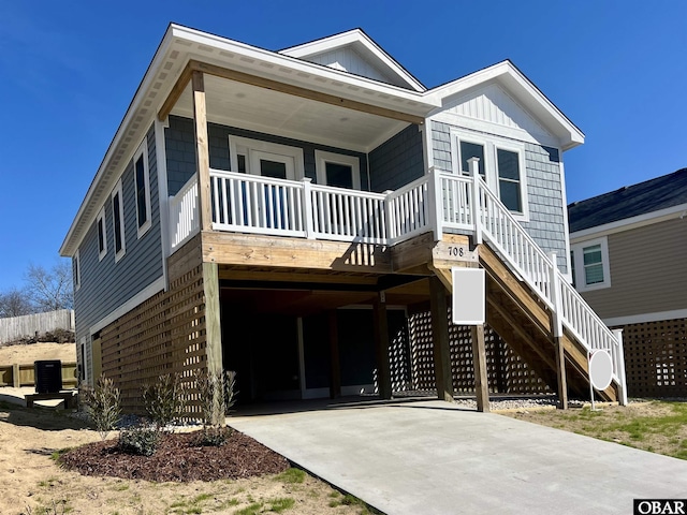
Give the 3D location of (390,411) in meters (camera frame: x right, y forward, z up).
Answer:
(0.72, 9.85, -2.38)

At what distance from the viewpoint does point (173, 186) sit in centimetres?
1099

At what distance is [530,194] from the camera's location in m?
13.7

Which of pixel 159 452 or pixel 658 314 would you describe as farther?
pixel 658 314

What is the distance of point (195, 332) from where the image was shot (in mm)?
9180

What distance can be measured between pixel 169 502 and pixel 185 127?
7.51 metres

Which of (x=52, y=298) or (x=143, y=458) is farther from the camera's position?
(x=52, y=298)

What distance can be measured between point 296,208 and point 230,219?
61.4 inches

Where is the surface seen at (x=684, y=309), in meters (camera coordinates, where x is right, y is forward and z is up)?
(8.15, 15.26, -1.24)

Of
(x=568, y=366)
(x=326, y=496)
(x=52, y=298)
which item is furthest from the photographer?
(x=52, y=298)

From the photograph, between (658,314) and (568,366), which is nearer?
(568,366)

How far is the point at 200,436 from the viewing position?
24.8 ft

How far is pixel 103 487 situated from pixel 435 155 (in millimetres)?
8653

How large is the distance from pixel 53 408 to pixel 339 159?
32.8 ft

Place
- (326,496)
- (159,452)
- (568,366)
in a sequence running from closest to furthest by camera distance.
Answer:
(326,496) < (159,452) < (568,366)

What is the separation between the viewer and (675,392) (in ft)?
48.0

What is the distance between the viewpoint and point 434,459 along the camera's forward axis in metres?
6.80

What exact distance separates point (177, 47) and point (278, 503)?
6.42 metres

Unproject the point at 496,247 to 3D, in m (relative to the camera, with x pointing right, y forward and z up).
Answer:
(2.52, 10.53, 0.17)

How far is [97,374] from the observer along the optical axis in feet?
60.7

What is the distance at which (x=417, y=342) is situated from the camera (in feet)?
54.3

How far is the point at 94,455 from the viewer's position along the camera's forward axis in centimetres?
683

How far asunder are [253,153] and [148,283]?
317 cm
